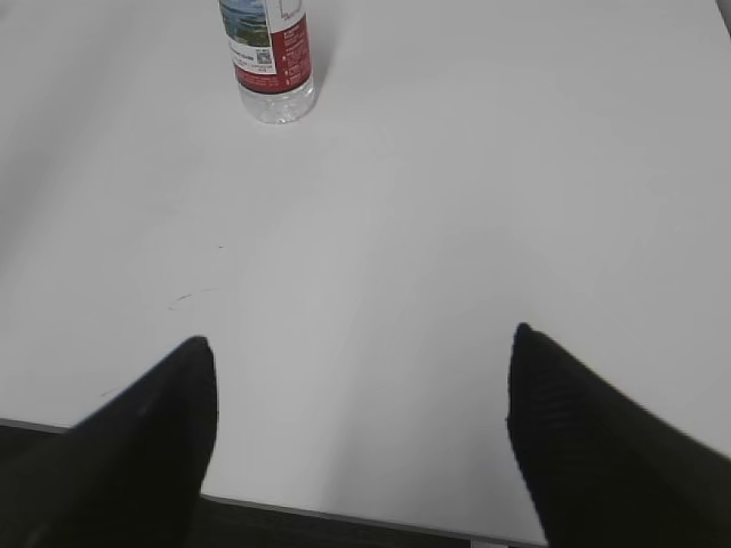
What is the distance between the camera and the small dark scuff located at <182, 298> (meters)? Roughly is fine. Looks like 0.38 m.
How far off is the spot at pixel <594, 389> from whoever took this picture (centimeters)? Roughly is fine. Approximately 9 cm.
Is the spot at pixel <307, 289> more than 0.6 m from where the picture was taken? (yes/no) no
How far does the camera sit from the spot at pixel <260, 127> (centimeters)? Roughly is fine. 48 cm, roughly.
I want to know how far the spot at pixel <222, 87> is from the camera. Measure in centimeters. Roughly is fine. It's roughly 52 cm from the lens.
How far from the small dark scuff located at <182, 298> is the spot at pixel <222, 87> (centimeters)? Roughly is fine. It comes to 23 cm.
